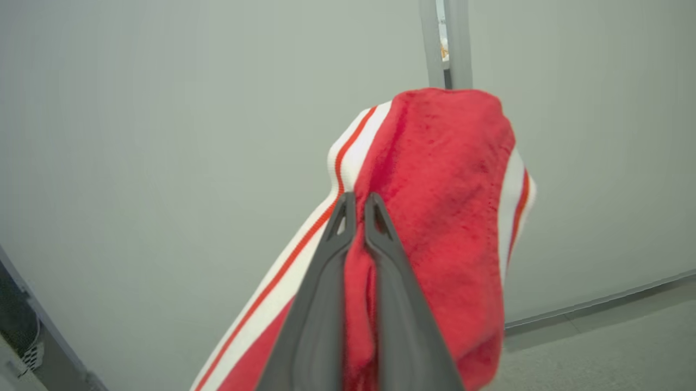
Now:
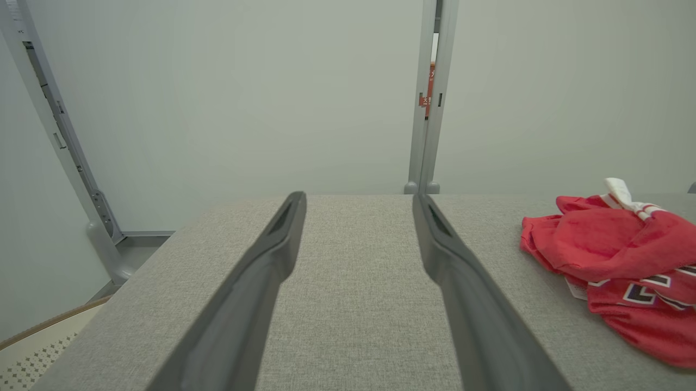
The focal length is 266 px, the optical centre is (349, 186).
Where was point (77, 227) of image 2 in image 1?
out of view
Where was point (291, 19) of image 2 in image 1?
[287, 140]
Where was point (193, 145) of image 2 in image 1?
[195, 294]
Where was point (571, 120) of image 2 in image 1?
[649, 180]
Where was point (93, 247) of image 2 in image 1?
out of view
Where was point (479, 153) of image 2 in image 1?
[545, 240]
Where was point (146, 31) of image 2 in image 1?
[120, 183]
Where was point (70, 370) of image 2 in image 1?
out of view
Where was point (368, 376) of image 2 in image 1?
out of view
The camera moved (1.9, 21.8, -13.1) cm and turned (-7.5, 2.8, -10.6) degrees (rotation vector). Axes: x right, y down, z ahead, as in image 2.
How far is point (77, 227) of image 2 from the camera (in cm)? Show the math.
In image 1: out of view, so can't triangulate
Depth: about 57.9 cm
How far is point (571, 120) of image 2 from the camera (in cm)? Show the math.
In image 1: (649, 180)
Lens distortion: too large to triangulate
Depth: about 72.9 cm
